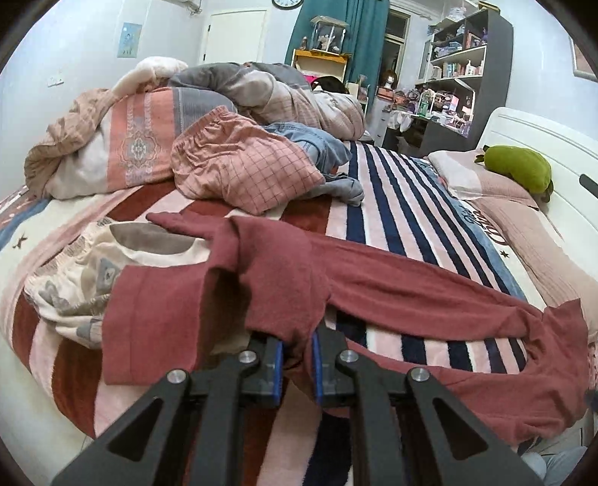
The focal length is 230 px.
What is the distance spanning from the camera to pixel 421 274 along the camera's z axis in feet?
0.982

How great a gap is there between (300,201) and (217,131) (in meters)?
0.213

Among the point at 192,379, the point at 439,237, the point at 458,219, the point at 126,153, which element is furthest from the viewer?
the point at 458,219

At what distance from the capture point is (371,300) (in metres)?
0.240

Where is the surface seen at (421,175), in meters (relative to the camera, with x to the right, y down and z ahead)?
(0.526, -0.294, 0.876)

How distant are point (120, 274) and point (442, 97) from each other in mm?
2559

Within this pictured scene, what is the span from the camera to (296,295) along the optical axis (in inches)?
3.99

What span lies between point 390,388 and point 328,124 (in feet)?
3.263

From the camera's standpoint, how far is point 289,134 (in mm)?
454

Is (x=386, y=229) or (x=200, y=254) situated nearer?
(x=200, y=254)

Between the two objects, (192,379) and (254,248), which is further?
(254,248)

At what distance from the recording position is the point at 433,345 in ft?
0.681

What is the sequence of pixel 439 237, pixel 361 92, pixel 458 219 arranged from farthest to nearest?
pixel 361 92, pixel 458 219, pixel 439 237

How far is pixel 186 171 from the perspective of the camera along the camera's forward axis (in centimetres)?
38.4

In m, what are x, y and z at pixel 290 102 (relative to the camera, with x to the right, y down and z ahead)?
(-0.027, -0.444, 0.636)

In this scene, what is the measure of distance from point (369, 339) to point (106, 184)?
513 mm

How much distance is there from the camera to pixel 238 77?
1.728 feet

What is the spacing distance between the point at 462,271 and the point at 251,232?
15.51 inches

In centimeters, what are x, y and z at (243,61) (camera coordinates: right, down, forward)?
(-73.3, -244.1, 233.2)

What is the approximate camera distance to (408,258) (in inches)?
12.36

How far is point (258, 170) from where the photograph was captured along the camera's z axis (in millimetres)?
345

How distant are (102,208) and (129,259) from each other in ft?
0.745

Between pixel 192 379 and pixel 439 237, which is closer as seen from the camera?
pixel 192 379
